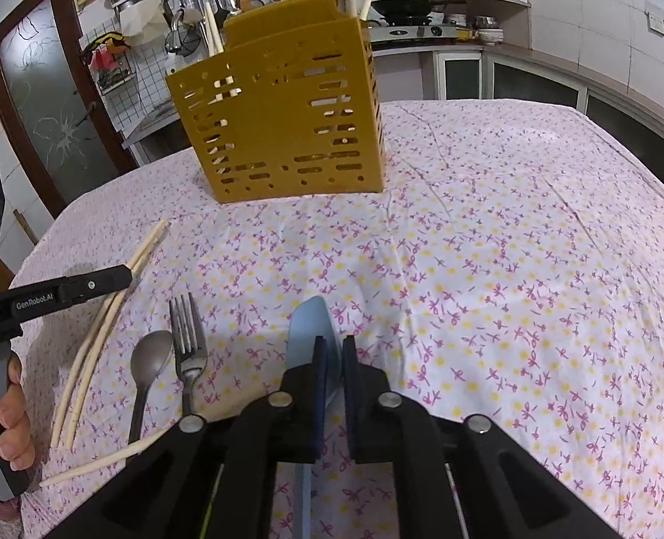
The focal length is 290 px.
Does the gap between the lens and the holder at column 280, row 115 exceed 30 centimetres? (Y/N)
N

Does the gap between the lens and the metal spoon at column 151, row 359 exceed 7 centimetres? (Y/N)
Y

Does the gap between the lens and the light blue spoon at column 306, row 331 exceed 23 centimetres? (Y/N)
N

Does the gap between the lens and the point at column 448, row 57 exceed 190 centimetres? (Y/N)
N

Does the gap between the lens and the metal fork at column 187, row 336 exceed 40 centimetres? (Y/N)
N

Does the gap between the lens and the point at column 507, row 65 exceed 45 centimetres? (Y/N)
Y

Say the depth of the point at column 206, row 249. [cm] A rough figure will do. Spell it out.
twenty-one centimetres

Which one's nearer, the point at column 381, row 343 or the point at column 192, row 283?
the point at column 381, row 343

